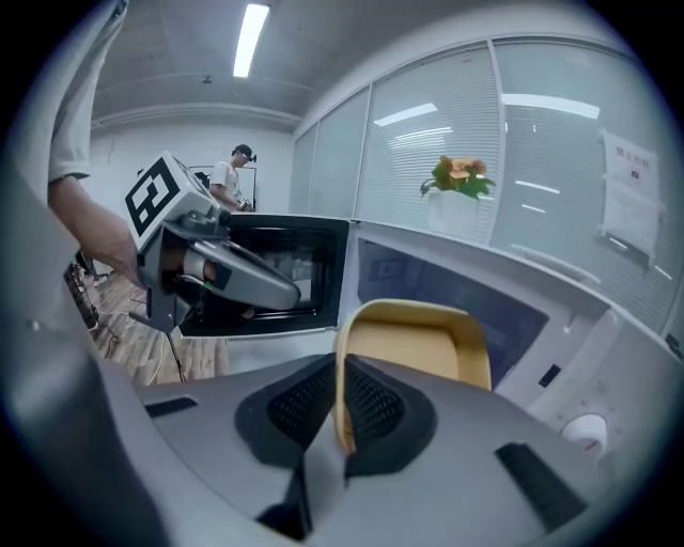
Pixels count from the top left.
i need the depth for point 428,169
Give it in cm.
About 83.0 cm.
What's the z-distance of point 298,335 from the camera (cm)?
Approximately 34.0 cm.
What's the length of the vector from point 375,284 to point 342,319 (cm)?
Just about 12.2 cm.
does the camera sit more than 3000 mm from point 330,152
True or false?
false
